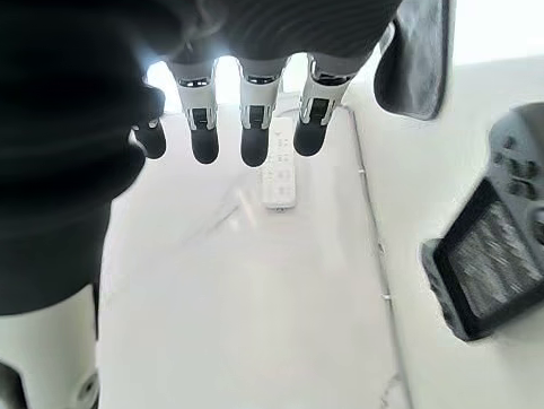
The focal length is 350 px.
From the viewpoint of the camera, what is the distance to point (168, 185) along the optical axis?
83.3cm

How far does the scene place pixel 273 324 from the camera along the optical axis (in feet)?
2.284

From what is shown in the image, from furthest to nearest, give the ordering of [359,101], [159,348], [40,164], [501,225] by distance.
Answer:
[359,101] > [159,348] > [501,225] > [40,164]

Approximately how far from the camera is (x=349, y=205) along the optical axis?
778mm

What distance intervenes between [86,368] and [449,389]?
49.6 centimetres

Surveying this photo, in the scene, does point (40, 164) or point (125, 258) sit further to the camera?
point (125, 258)

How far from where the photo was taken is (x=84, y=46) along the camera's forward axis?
4.8 centimetres

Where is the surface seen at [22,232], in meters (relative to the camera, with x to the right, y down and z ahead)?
(-0.038, 0.004, 0.049)

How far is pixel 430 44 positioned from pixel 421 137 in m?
0.115

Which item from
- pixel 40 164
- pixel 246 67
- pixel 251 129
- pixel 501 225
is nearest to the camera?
pixel 40 164

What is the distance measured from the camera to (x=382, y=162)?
719 millimetres

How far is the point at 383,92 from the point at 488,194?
0.337 metres

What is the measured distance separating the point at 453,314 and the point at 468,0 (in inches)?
11.22

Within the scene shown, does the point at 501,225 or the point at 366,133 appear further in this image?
the point at 366,133

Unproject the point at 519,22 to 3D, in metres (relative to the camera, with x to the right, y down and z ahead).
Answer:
(0.178, -0.132, 0.281)

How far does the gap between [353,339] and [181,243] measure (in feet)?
1.305

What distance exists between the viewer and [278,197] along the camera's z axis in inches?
30.66

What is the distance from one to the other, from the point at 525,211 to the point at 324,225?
0.553 m

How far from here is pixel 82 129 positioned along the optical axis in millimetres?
51

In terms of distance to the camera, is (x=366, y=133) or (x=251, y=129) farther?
(x=366, y=133)

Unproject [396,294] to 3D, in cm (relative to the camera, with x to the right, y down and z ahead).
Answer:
(21.9, 16.2, 66.9)

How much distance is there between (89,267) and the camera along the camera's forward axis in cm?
6.5

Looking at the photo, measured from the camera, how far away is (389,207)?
0.682m
